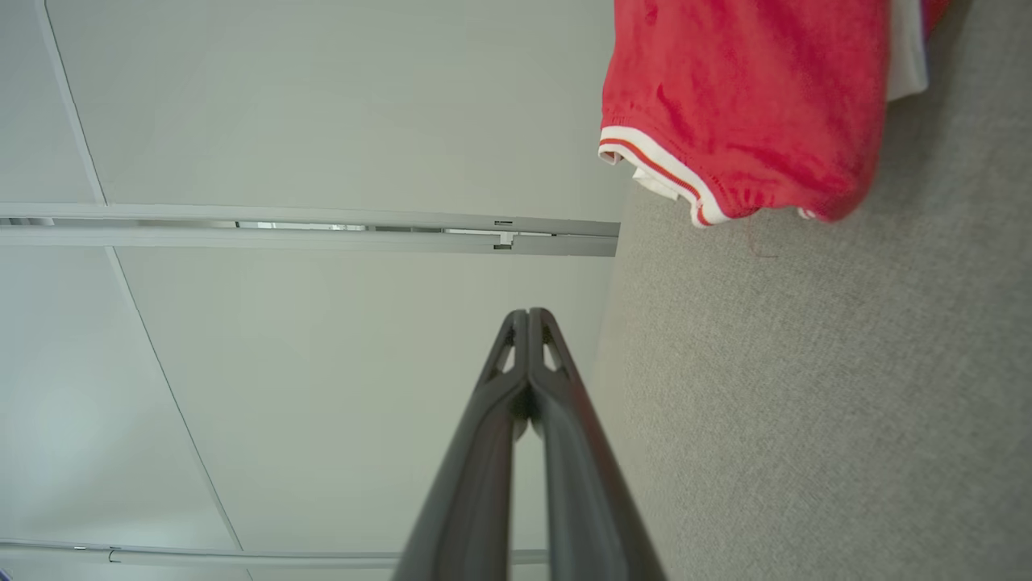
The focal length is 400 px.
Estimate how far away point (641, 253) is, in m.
0.280
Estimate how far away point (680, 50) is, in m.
0.146
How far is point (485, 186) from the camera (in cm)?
44.3
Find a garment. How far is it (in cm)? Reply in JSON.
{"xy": [751, 105], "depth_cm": 12.4}
